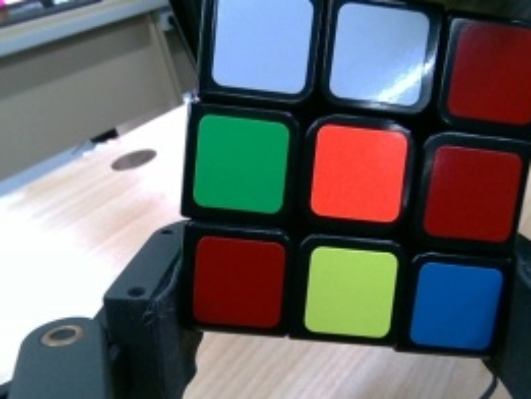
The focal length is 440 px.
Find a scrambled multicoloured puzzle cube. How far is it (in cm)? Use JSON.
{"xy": [367, 117], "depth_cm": 7.8}
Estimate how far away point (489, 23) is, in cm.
7.4
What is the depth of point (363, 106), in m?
0.08
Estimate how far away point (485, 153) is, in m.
0.08
